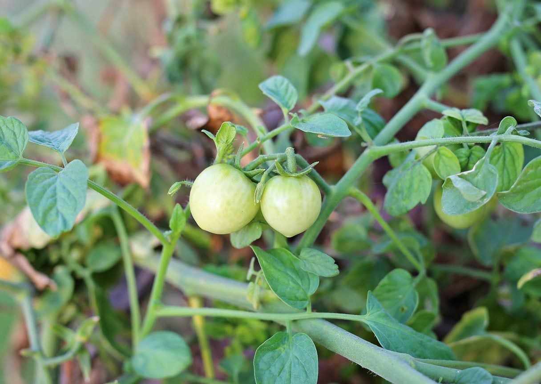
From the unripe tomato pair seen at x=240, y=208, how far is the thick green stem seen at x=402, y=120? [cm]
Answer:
10.6 centimetres
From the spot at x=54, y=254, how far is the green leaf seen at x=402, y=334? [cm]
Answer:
22.6 centimetres
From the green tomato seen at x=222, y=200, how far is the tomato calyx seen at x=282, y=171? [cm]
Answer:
2.4 centimetres
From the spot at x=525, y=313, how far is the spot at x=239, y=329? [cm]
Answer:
15.1 centimetres
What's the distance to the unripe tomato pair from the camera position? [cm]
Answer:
26.8 centimetres
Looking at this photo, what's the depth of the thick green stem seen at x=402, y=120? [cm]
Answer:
33.3 centimetres
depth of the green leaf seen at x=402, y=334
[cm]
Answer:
28.1 centimetres
